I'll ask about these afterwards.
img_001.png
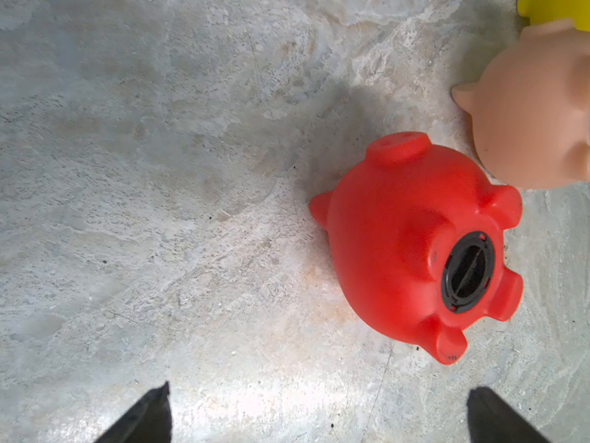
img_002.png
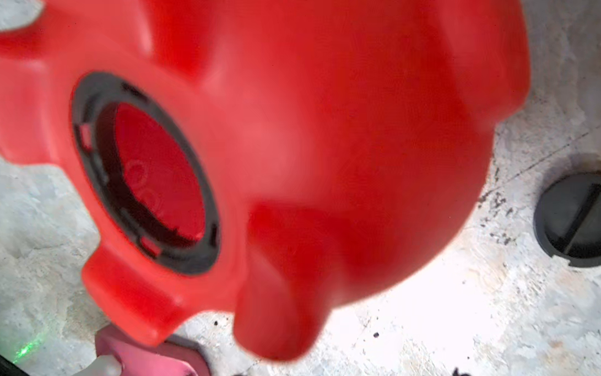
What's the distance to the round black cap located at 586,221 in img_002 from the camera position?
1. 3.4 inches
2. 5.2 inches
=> 2.
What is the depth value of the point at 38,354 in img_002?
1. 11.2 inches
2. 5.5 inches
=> 1.
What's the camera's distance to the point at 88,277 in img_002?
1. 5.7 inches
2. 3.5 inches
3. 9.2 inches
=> 2.
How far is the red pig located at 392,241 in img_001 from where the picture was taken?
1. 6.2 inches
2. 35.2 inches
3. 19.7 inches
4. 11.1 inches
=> 1.
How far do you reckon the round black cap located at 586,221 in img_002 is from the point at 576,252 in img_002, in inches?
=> 0.5 inches
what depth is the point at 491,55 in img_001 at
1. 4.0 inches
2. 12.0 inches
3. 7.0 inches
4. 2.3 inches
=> 2.
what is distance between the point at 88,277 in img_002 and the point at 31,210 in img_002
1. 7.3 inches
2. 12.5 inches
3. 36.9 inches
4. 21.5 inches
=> 1.
